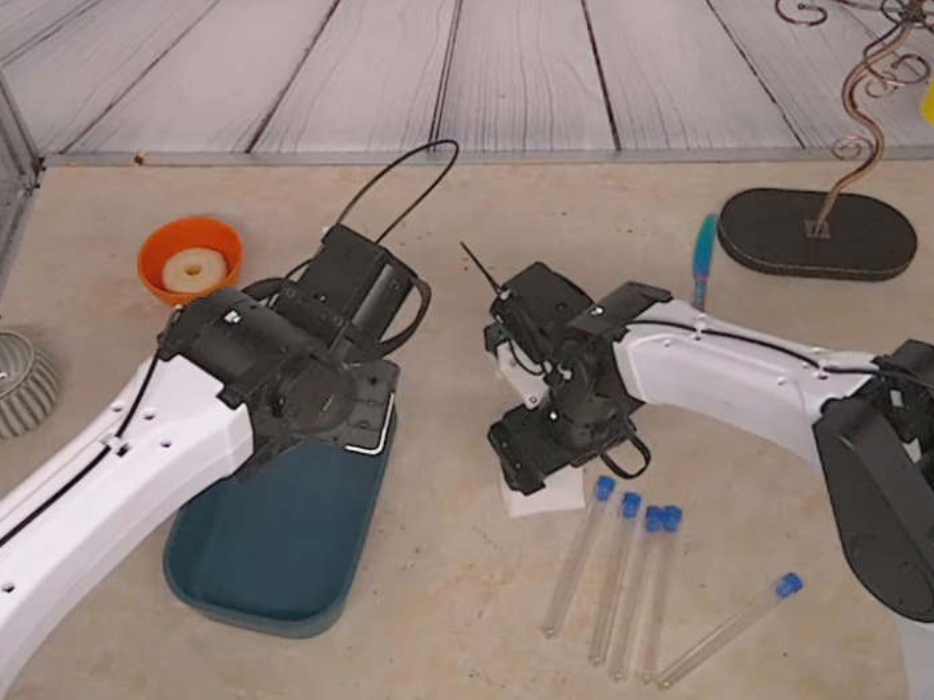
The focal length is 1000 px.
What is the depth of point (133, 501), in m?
0.476
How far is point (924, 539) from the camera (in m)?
0.525
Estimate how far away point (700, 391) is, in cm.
64.3
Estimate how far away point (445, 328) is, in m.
1.079
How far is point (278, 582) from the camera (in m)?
0.888
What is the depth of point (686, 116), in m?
1.230
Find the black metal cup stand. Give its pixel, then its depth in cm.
(909, 20), 91.9 cm
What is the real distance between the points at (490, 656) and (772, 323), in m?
0.480
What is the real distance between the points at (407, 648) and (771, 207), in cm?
64.1
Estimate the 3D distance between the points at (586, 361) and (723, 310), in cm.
42.7
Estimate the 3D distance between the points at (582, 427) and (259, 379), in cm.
36.7
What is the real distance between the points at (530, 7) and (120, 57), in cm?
47.8
